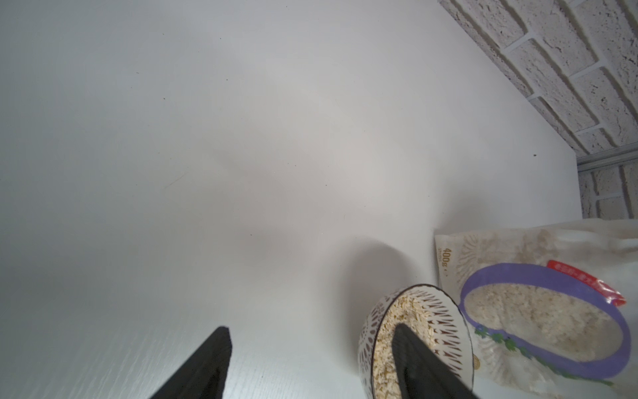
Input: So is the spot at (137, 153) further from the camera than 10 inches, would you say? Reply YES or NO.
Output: NO
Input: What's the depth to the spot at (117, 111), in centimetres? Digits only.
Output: 16.3
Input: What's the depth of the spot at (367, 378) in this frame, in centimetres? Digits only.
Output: 15.7
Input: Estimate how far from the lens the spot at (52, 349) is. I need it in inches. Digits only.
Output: 5.1
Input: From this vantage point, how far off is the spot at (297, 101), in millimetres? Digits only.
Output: 231
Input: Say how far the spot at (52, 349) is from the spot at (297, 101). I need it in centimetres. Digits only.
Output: 24.6
